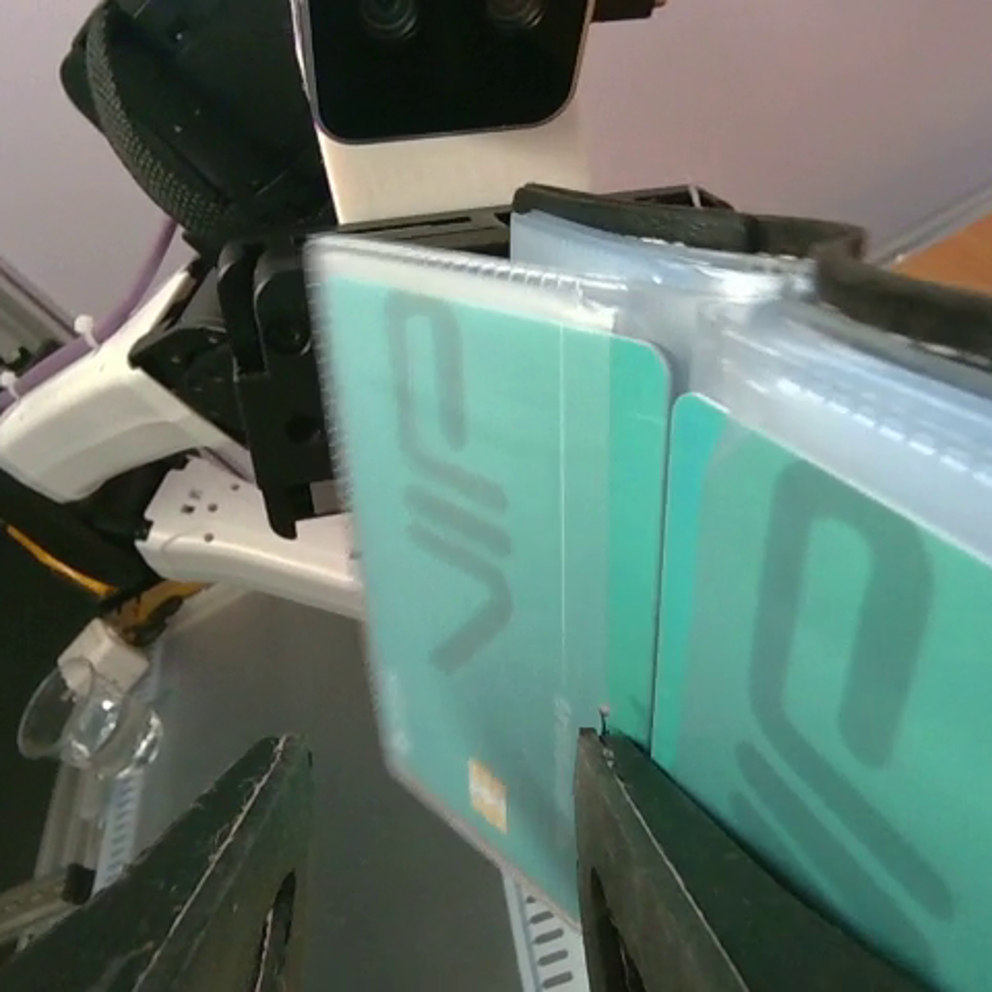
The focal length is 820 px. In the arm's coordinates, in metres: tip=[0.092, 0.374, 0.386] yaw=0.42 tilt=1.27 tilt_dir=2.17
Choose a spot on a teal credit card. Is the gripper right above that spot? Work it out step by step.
Teal credit card: pixel (501, 439)
Spot straight below the gripper: (516, 831)
Error right in the picture ≈ 0.020 m
Error up in the picture ≈ 0.026 m
Picture right, in the arm's axes = (cos(yaw), sin(yaw)) = (cos(0.42), sin(0.42)) = (0.913, 0.408)
Picture up, in the arm's axes = (-sin(yaw), cos(yaw)) = (-0.408, 0.913)
Move = error right × picture right + error up × picture up = 0.020 × (0.913, 0.408) + 0.026 × (-0.408, 0.913) = (0.008, 0.032) m
Goal = tip + move = (0.092, 0.374) + (0.008, 0.032) = (0.100, 0.406) m
Distance to move = √(0.008² + 0.032²) = 0.033 m
Lined up (within 0.02 m)? 0.033 ≥ 0.02, so no
